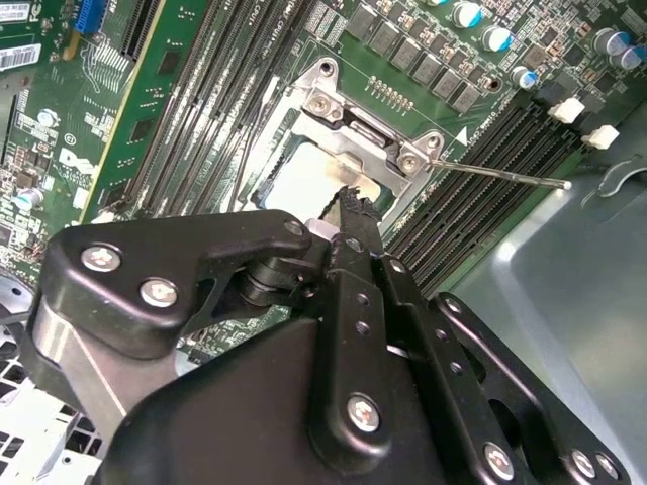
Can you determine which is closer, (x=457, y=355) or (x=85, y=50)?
(x=457, y=355)

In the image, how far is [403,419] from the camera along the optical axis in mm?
74

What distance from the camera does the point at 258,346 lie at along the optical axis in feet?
0.242

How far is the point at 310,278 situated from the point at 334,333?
0.036 meters

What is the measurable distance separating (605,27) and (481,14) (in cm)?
5.1

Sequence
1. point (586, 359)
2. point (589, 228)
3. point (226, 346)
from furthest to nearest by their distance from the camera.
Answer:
point (226, 346)
point (589, 228)
point (586, 359)

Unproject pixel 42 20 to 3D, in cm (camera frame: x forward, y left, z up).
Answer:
(12.8, 9.0, 7.1)

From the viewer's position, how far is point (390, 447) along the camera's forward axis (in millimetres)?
61

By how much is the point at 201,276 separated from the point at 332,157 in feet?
0.343

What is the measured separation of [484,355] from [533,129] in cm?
11.2

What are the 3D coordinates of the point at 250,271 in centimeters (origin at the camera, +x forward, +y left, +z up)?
(10.6, 1.9, -0.8)

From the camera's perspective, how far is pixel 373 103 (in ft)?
0.553

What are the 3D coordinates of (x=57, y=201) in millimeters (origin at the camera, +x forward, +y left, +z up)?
(198, 132, 19)

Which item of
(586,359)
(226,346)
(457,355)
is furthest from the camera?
(226,346)

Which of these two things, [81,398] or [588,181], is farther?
[588,181]

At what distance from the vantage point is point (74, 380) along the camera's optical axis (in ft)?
0.219

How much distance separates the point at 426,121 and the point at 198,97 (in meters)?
0.097

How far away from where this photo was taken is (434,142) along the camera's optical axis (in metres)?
0.177

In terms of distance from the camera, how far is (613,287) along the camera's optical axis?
0.145 meters

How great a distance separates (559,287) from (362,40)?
0.420ft

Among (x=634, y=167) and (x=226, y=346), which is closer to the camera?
(x=634, y=167)

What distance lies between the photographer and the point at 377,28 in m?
0.152

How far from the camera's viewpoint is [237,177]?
0.186 m
